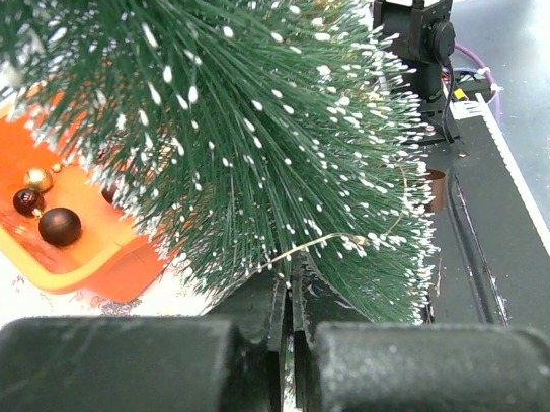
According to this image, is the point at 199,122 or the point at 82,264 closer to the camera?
the point at 199,122

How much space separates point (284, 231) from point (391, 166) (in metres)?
0.043

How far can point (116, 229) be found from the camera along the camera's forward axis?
52.6 cm

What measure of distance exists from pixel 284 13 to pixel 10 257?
1.308 feet

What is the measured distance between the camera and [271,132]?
10.2cm

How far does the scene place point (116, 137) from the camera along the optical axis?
0.309 feet

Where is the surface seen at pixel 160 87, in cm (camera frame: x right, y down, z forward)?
(-2.5, -2.6, 8.9)

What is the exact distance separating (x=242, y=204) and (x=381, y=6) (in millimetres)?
417

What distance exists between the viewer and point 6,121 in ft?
1.899

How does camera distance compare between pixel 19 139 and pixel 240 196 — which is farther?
pixel 19 139

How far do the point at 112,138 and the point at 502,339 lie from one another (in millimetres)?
89

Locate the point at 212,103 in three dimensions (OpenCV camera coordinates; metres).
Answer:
(-0.015, -0.024, 0.094)

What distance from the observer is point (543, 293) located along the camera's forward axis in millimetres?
345

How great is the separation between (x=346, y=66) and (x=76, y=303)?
0.463m

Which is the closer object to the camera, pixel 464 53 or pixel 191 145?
pixel 191 145

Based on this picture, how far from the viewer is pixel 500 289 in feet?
1.170

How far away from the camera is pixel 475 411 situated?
2.9 cm

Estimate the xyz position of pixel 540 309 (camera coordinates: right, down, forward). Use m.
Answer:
(0.236, 0.092, 0.337)

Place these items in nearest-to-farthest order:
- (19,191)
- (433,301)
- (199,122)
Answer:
(199,122), (433,301), (19,191)

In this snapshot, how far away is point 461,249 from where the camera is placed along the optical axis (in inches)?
15.50

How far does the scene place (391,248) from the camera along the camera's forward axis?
132 millimetres

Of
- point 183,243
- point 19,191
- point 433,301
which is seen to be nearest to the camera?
point 183,243

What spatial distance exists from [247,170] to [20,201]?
0.575 m
